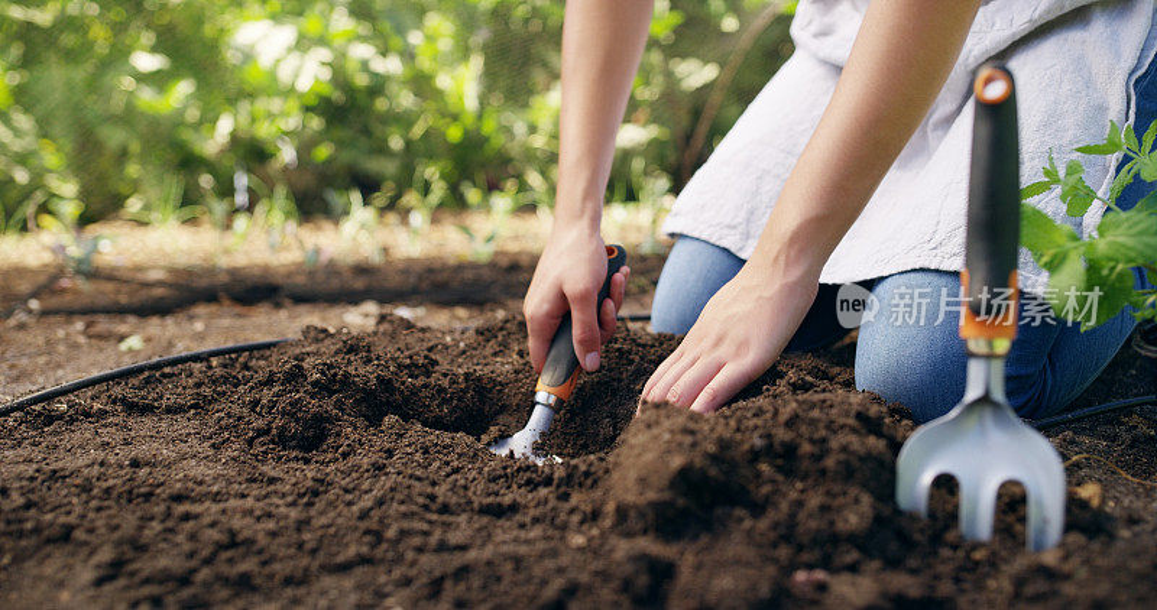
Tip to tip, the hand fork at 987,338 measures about 28.0 cm.
